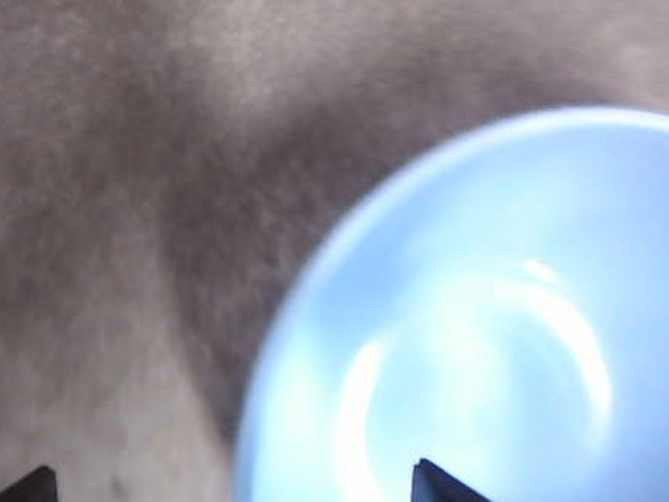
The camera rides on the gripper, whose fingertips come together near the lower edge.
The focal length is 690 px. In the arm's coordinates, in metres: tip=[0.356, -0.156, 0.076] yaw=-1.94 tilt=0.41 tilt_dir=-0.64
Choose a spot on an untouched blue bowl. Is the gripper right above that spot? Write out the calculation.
Untouched blue bowl: at (502, 322)
Where the gripper would land: (242, 483)
Offset right in the picture ≈ 0.069 m
Offset up in the picture ≈ 0.029 m
Picture right, in the arm's axes = (cos(yaw), sin(yaw)) = (cos(-1.94), sin(-1.94)) = (-0.361, -0.933)
Picture up, in the arm's axes = (-sin(yaw), cos(yaw)) = (0.933, -0.361)
Move = offset right × picture right + offset up × picture up = 0.069 × (-0.361, -0.933) + 0.029 × (0.933, -0.361) = (0.002, -0.075) m
New position = tip + move = (0.356, -0.156) + (0.002, -0.075) = (0.358, -0.231) m
Distance to move = √(0.002² + (-0.075)²) = 0.075 m
Lined up (within 0.02 m)? 0.075 ≥ 0.02, so no
